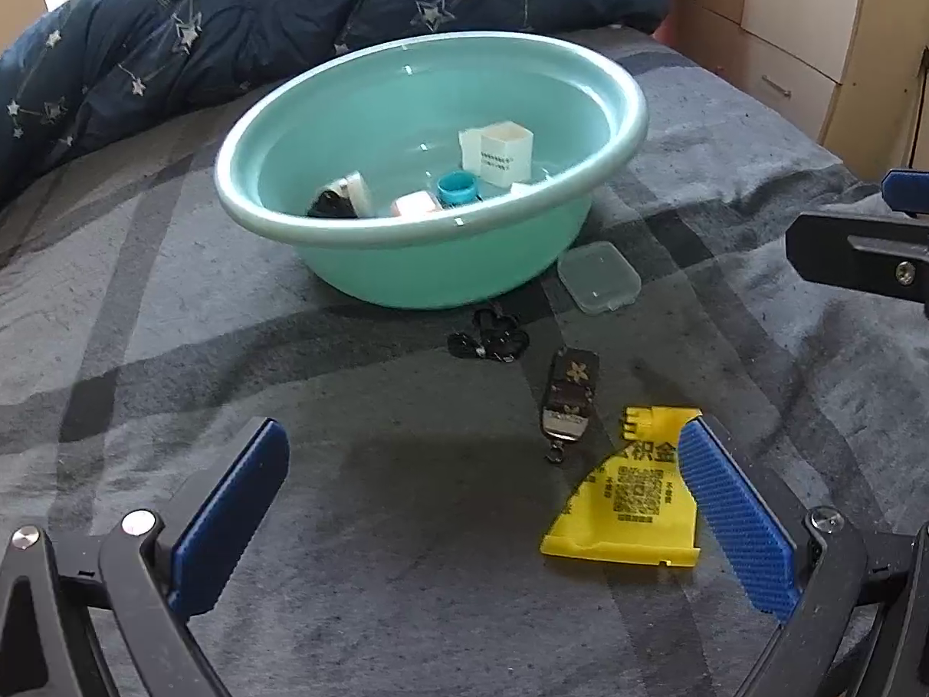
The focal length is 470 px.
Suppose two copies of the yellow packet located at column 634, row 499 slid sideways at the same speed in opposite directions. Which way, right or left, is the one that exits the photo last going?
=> left
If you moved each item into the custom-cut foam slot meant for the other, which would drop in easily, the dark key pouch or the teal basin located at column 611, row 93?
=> the dark key pouch
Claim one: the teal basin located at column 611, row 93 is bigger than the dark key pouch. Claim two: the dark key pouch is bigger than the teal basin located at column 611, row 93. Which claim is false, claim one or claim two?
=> claim two
